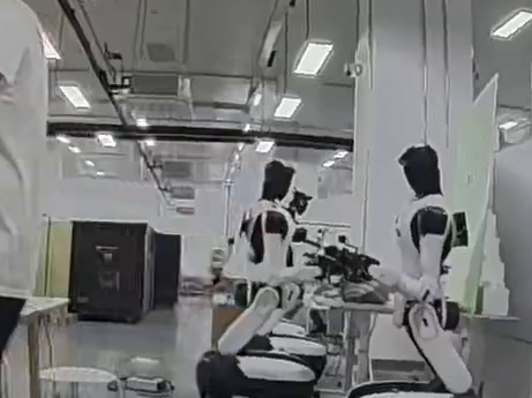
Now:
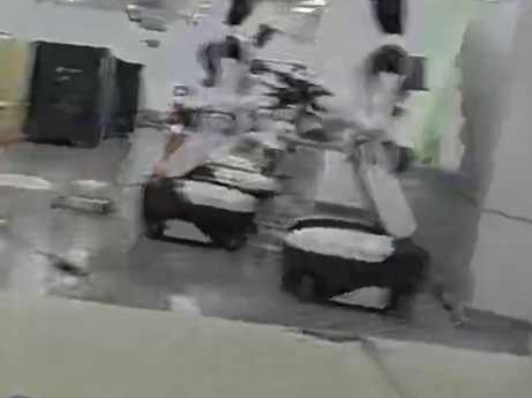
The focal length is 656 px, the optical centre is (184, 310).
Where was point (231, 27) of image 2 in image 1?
[271, 201]
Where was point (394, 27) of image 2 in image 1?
[430, 188]
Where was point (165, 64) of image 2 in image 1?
[199, 230]
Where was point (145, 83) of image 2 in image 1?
[184, 253]
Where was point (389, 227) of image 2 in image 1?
[448, 384]
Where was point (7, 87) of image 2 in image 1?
[50, 267]
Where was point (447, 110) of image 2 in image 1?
[487, 257]
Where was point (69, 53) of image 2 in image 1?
[108, 231]
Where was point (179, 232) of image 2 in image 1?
out of view
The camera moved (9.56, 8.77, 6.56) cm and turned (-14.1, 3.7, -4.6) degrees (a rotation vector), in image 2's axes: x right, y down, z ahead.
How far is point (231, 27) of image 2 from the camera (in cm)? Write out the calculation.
Match in image 1: (271, 201)
Lens distortion: too large to triangulate
Depth by eye ~ 357.5 cm
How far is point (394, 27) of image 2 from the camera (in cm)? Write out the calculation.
Match in image 1: (430, 188)
Lens distortion: too large to triangulate
Depth by eye ~ 276.7 cm
